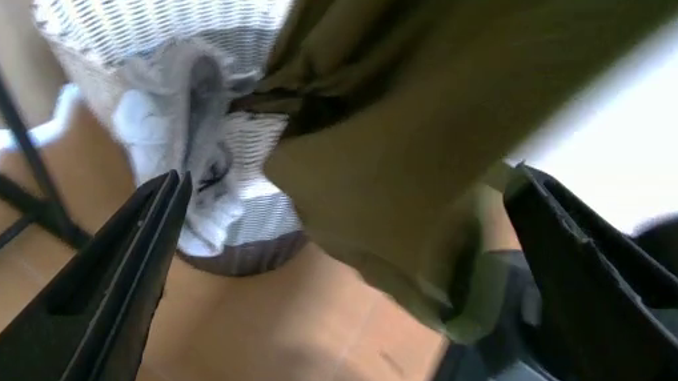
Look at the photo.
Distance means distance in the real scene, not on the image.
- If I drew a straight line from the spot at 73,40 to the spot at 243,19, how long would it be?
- 26.9 cm
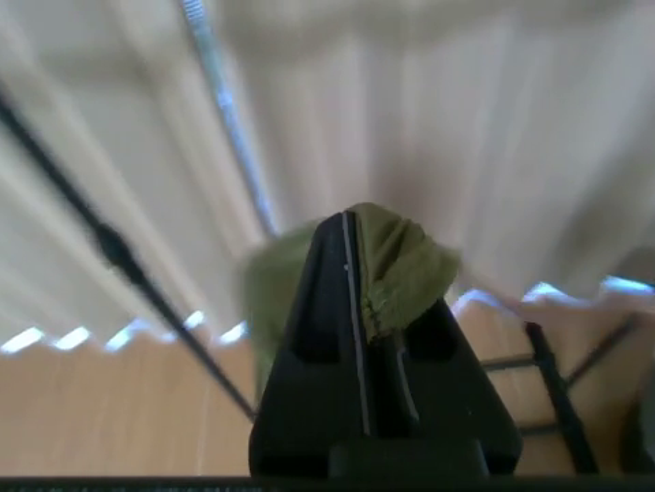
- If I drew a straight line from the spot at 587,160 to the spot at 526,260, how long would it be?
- 32.0 cm
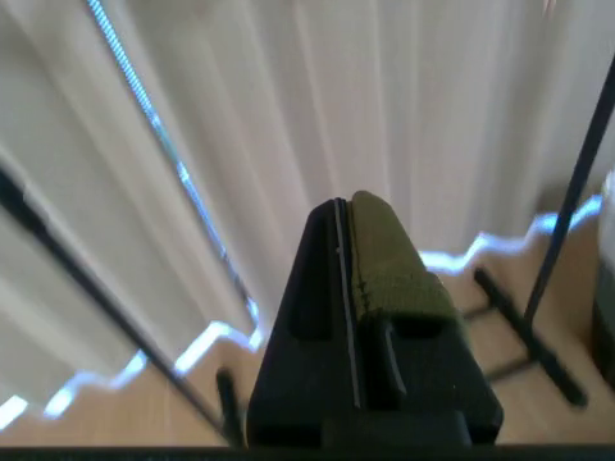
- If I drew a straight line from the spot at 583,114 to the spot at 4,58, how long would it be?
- 105.7 cm
